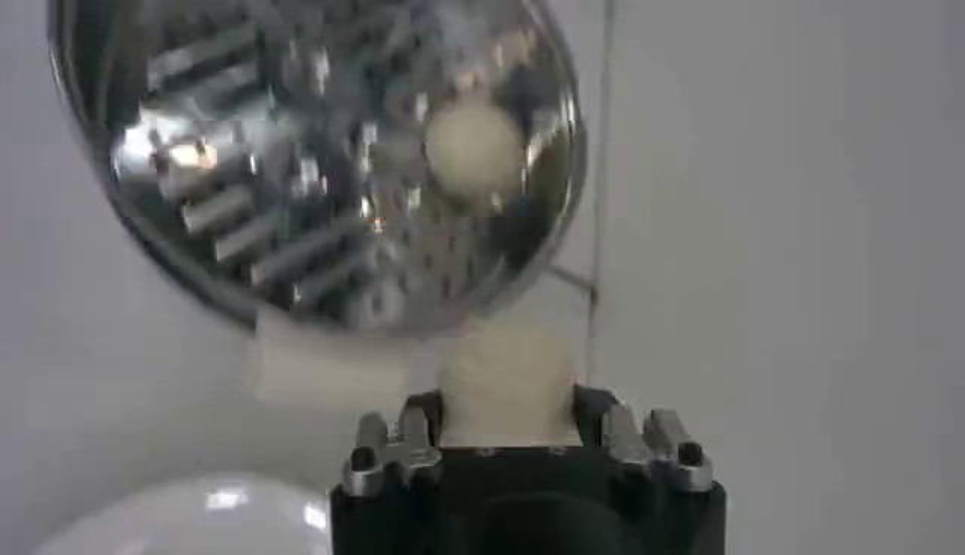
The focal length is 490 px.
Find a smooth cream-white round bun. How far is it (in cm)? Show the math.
Pixel: (474, 136)
Edges: (427, 156), (523, 140)
Size in the image = √((523 - 427)² + (156 - 140)²) = 97 px
Physical size ≈ 6.8 cm
Depth = focal length · physical size / size in the image = 490 · 6.8 / 97 = 34.4 cm
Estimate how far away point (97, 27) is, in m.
0.264
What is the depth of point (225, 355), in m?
0.410
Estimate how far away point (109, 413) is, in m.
0.368
